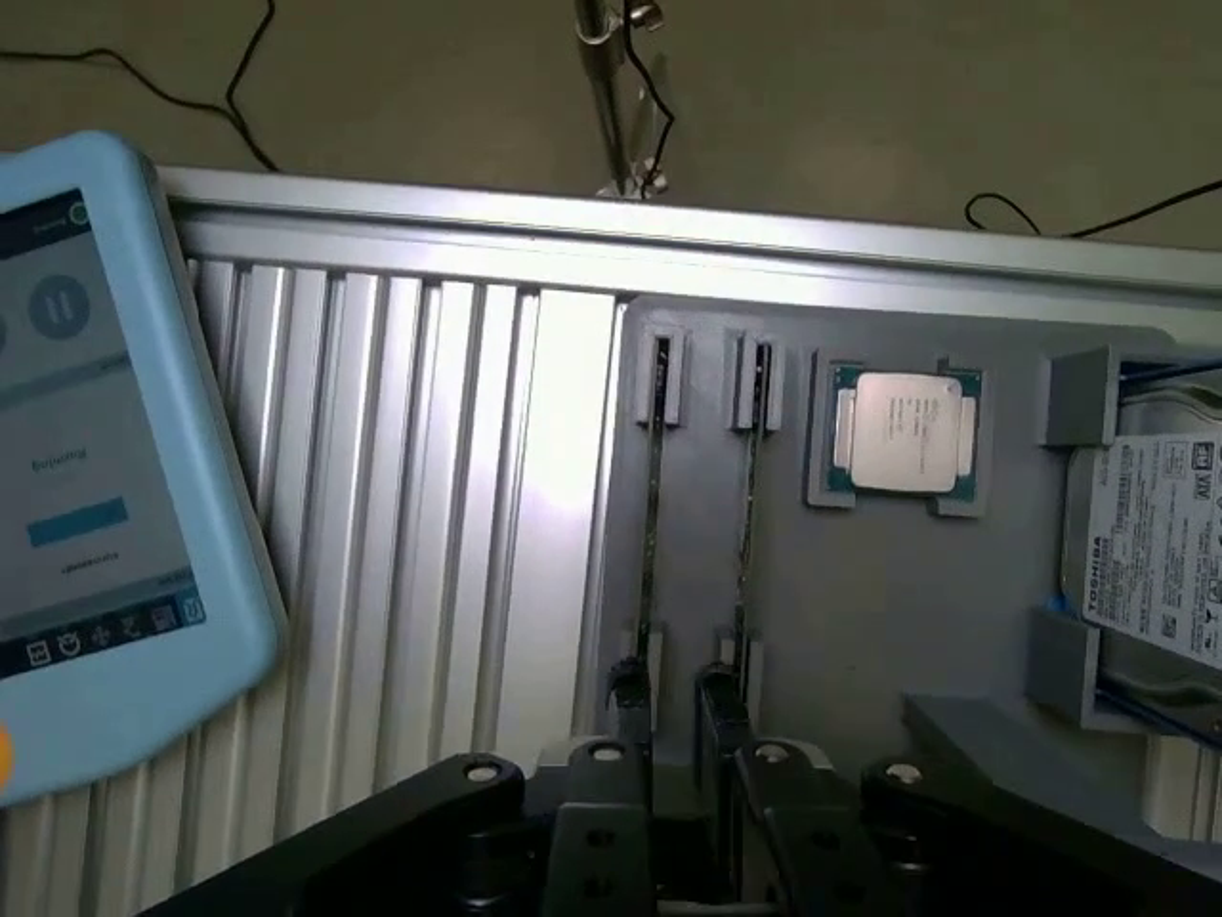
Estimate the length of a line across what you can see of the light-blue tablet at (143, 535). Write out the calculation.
Real span ~ 22.1 cm
Edges: (143, 157), (143, 761)
Span in the image = 761 - 157 = 604 px
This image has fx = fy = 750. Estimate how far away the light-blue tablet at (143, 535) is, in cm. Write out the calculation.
Depth = focal length * real span / span in the image = 750 * 22.1 / 604 = 27.4 cm
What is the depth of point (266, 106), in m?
1.184
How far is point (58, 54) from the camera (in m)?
1.207
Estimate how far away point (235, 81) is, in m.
1.186
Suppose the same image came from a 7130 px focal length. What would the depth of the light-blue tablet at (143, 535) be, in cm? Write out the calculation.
Depth = focal length * real span / span in the image = 7130 * 22.1 / 604 = 260.9 cm
